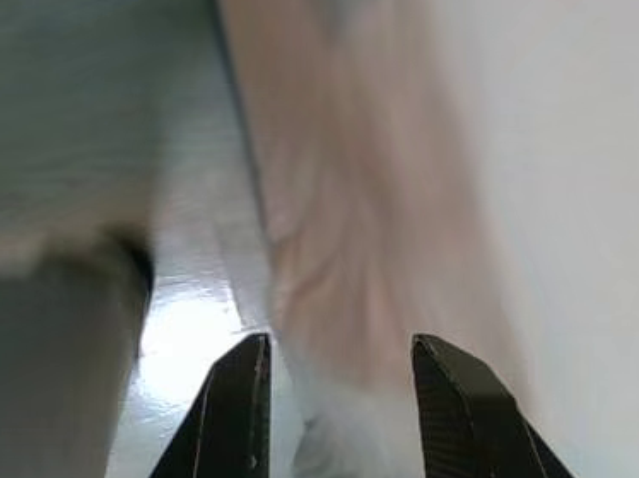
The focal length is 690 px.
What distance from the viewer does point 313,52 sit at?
0.285 metres

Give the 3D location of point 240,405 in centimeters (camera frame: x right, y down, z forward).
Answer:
(-1.0, 2.1, 8.8)

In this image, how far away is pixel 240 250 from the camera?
2.067ft

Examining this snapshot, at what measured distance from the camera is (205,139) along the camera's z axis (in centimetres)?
62.2

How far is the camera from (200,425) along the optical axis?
0.084 m

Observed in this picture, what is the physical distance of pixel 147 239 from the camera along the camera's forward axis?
633mm

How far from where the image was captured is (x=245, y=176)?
2.064 ft

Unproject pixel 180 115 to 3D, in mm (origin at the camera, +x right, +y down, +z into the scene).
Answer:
(-124, -110, 615)

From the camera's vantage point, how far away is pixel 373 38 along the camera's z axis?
23.3 centimetres

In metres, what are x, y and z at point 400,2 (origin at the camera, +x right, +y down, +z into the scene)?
(0.025, -0.072, 0.216)

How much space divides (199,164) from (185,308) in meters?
0.133

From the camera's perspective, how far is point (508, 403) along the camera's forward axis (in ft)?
0.293

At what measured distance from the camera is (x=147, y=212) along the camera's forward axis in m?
0.630
